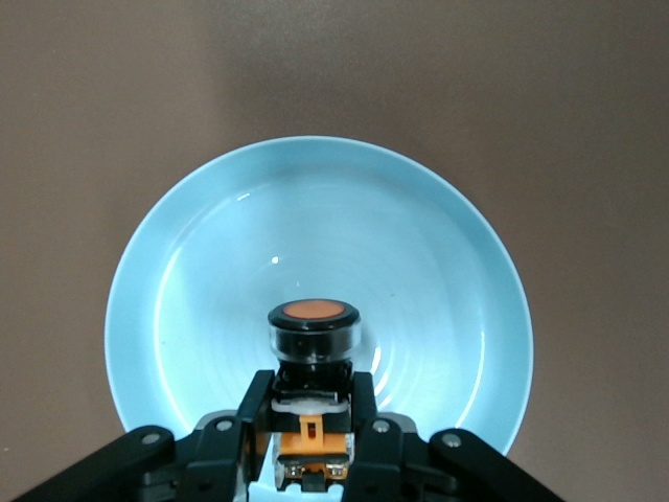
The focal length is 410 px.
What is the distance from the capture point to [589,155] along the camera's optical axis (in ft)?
0.58

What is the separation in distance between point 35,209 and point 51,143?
0.03 m

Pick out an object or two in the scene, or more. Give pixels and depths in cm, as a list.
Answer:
- round orange cap (313,345): 13.5 cm

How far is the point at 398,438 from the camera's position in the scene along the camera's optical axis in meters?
0.11

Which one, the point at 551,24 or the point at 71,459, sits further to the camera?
the point at 71,459

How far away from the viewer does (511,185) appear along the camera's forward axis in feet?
0.59

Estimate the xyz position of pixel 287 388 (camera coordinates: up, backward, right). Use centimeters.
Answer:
(-4.6, -13.9, -1.7)

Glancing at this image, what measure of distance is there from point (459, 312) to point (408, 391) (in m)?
0.04

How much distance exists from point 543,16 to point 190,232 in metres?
0.18

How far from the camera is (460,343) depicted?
18.0 centimetres

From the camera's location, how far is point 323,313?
0.15 metres

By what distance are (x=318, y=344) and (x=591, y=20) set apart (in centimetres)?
17.6

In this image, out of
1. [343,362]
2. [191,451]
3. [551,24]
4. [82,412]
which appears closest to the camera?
[191,451]

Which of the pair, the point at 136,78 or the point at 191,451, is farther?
the point at 136,78

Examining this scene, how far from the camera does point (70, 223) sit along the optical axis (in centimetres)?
19.8

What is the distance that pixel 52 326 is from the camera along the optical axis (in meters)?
0.20

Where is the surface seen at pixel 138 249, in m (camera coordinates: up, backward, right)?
(0.003, -0.176, -0.087)

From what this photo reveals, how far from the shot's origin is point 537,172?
0.584 feet
